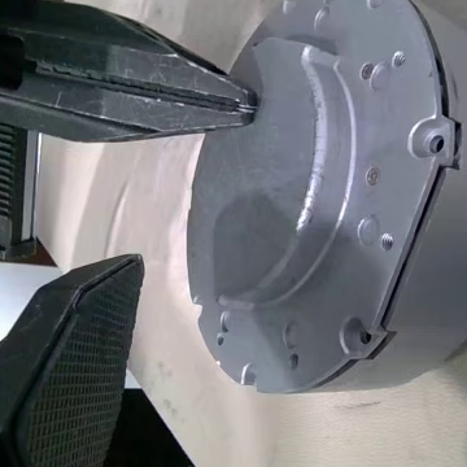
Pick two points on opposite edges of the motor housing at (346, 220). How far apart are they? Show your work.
Physical size ≈ 7.8 cm
Edge pixels: (282, 393), (427, 7)
Size in pixels = √((427 − 282)² + (393 − 7)²) = 412 px
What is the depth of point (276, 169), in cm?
11.2
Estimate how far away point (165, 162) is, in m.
0.257
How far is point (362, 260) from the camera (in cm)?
8.9
